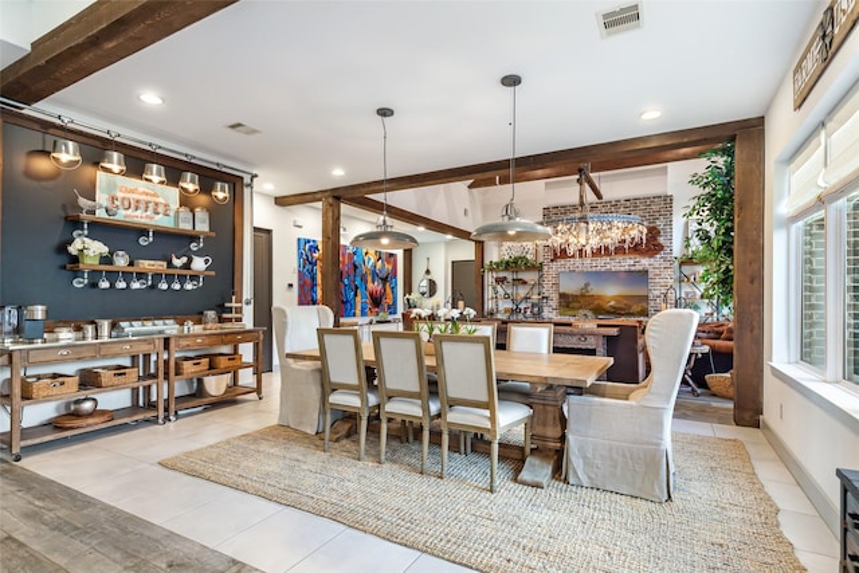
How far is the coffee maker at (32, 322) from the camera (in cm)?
343.8
